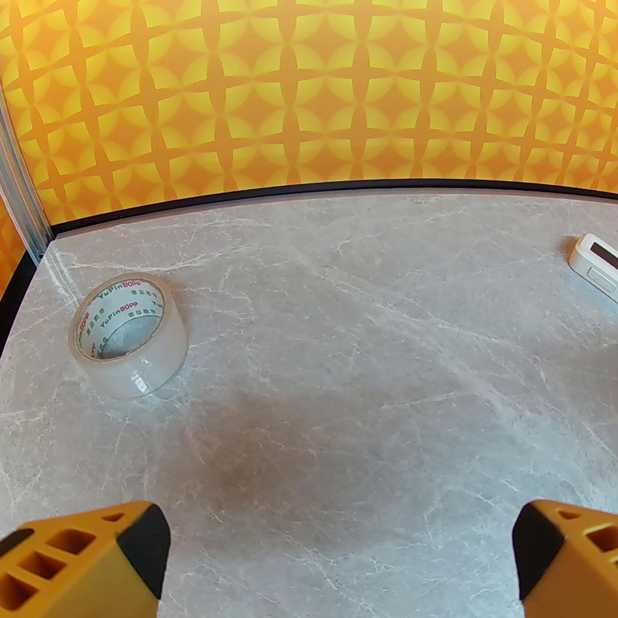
Relative to my fingertips, how far to the side is the tape roll in cm? -> 12.2 centimeters to the left.
If the end effector travels 66 centimeters straight along where it's pointed, does it stop short of the small white timer? Write 1 for yes and 0 for no. -> 0
Relative to the gripper, how far over to the left or right is the small white timer in cm? -> 28.7 centimeters to the right.
